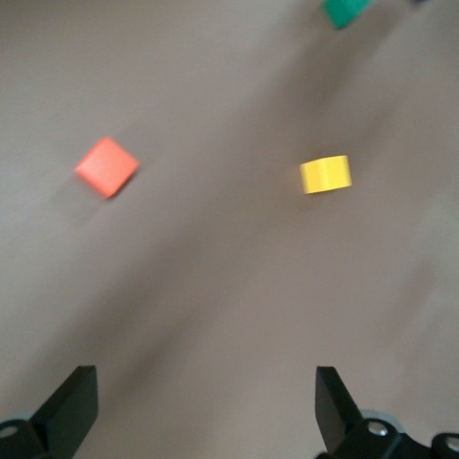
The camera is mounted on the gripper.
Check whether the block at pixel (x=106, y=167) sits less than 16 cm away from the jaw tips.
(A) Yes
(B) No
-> B
